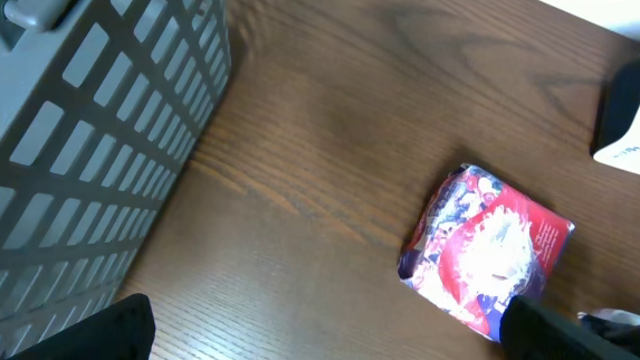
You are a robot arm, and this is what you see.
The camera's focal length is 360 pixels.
Is the separation between the point at (483, 6) and the camera under 30 cm?
A) No
B) Yes
A
Find the depth of the point at (141, 1).
A) 64.5 cm
B) 17.0 cm
C) 33.2 cm
D) 125.6 cm
B
Find out if the point at (632, 7) is farther than 21 cm from the camera
A) No
B) Yes
B
The point at (546, 82): how much farther than the point at (200, 323)?
A) 6.8 cm
B) 14.1 cm
A
Between the point at (546, 82) and the point at (413, 123), what's the distance?
A) 17.3 cm
B) 6.3 cm
C) 28.6 cm
D) 10.4 cm
A
Let me know the depth of the point at (85, 36).
A) 14.3 cm
B) 37.2 cm
C) 23.1 cm
D) 59.8 cm
A
What distance is the point at (413, 123) from the camera at?
A) 75.4 cm
B) 40.4 cm
B
